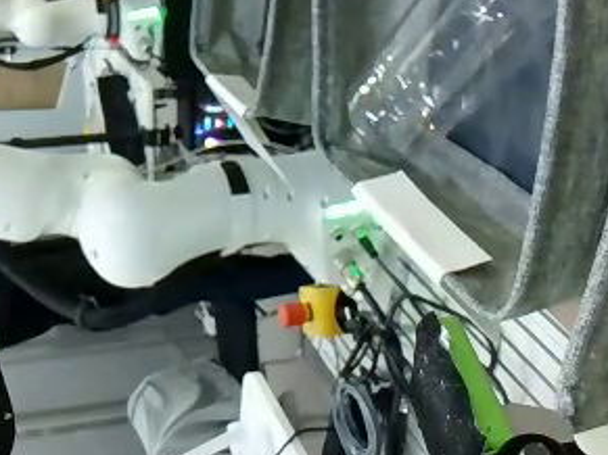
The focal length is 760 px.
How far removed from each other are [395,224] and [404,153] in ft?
0.444

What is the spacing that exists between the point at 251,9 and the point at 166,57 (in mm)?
1066

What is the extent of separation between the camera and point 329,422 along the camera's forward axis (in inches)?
45.34

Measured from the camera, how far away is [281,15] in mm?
640

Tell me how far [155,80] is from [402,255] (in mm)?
1173

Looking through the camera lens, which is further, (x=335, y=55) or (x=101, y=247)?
(x=101, y=247)

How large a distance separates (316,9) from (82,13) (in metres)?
1.428

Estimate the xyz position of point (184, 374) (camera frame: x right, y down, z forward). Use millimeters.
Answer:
(-447, 570, 2879)

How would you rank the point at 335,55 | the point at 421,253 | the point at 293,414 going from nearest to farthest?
the point at 421,253
the point at 335,55
the point at 293,414

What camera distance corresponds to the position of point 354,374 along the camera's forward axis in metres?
1.056

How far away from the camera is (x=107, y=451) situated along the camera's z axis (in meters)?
3.226

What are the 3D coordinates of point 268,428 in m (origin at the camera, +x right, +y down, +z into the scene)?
(-0.049, 0.314, 1.162)

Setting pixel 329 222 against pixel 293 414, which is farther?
pixel 293 414

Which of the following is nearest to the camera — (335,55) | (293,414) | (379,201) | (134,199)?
(379,201)

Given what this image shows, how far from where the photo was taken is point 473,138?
1.863ft

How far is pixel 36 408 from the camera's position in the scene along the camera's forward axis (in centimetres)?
337.6

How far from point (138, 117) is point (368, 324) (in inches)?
43.37

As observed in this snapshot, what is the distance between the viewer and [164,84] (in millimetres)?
1916

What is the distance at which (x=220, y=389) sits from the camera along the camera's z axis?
9.362ft

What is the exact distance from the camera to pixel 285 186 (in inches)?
38.30

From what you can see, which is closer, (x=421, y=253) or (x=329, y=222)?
(x=421, y=253)

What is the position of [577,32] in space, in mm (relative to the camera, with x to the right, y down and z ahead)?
(131, -88, 337)

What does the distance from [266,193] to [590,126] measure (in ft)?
2.097
